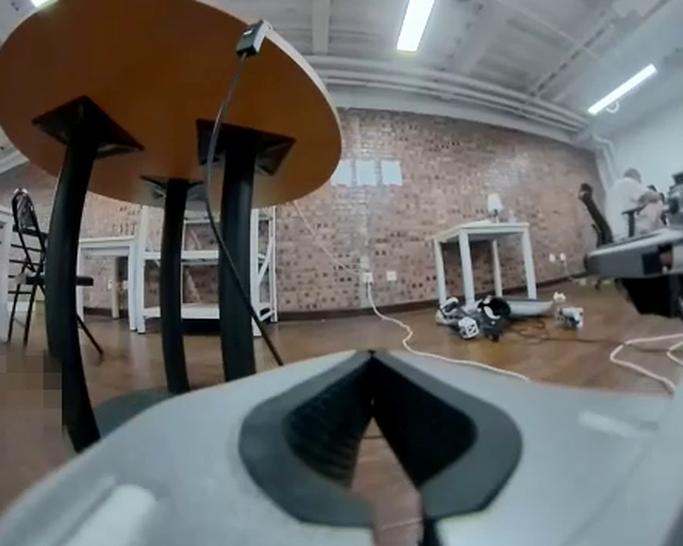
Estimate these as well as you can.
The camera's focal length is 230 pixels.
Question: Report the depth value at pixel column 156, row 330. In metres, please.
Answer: 1.412m.

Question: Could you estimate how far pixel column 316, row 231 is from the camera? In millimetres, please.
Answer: 1977mm.

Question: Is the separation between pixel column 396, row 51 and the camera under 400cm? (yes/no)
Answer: Yes.

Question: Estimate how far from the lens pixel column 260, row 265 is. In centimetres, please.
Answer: 185.4cm.

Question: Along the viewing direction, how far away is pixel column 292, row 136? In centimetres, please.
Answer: 45.3cm.

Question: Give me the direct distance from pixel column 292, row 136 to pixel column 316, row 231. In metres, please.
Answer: 1.530m.

